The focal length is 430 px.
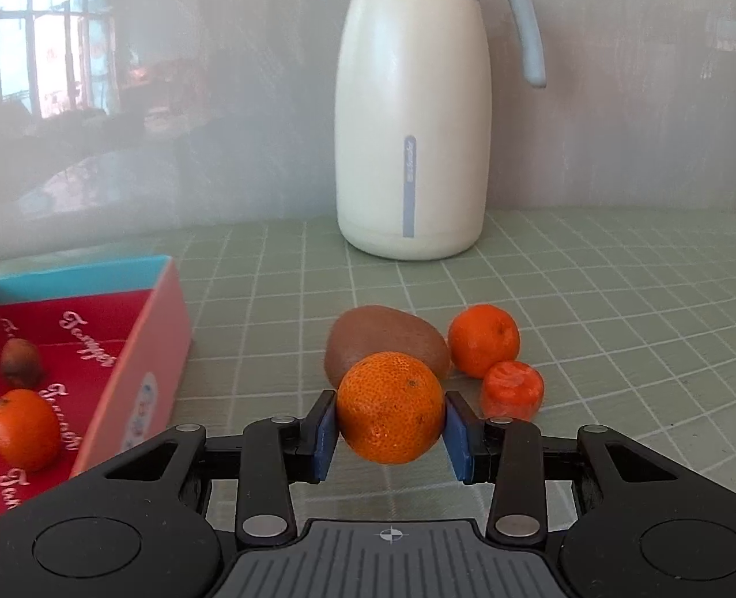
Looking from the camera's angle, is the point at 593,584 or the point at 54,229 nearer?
the point at 593,584

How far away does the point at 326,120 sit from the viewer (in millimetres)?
402

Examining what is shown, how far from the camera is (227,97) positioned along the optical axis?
0.379 metres

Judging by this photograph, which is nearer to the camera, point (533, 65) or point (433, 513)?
point (433, 513)

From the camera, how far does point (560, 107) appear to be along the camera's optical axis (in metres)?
0.404

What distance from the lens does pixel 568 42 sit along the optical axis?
366 mm

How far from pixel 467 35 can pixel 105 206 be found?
41.0 centimetres

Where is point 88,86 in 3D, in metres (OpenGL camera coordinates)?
(-0.302, 0.224, -0.348)

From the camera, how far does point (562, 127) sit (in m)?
0.416

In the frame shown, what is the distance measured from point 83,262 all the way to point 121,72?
199 mm

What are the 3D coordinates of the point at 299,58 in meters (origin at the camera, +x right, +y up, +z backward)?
(-0.068, 0.231, -0.366)

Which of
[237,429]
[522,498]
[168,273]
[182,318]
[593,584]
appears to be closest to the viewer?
[593,584]

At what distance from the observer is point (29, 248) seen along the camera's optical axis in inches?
16.79

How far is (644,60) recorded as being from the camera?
0.373 metres

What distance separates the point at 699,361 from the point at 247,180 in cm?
43.3

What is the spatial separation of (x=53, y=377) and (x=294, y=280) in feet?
0.623

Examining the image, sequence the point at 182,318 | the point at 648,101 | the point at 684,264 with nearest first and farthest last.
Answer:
the point at 182,318
the point at 684,264
the point at 648,101

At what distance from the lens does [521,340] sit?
25.2 centimetres

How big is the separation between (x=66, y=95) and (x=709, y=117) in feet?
2.612

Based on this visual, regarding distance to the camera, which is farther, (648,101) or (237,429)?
(648,101)

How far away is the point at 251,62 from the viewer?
1.194ft

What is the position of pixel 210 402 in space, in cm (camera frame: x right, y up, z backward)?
(-8.4, -5.5, -21.4)

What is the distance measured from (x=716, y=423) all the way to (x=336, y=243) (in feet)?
1.042
